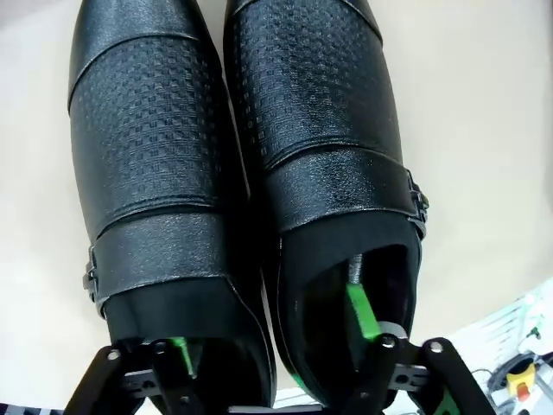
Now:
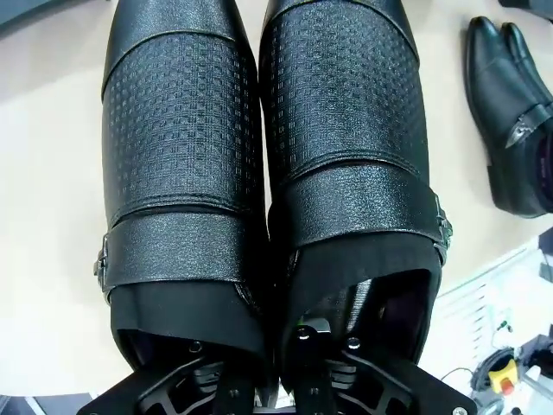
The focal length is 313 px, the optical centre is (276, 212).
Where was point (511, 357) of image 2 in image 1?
[531, 361]
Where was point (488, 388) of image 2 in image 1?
[503, 388]
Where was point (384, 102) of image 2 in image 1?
moved
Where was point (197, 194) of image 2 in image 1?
moved
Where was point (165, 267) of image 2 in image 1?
moved
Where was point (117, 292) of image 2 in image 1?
on the gripper
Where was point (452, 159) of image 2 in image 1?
[536, 160]
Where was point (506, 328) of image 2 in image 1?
[535, 334]
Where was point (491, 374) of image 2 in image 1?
[509, 376]
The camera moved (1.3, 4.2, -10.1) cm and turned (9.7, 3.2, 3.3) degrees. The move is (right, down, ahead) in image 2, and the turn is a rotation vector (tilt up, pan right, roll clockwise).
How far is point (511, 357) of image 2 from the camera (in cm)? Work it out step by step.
In image 1: (531, 361)
Lens distortion: too large to triangulate
Depth by eye ≈ 60.5 cm
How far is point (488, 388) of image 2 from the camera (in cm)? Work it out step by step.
In image 1: (503, 388)
Lens distortion: too large to triangulate
Depth by eye ≈ 62.2 cm
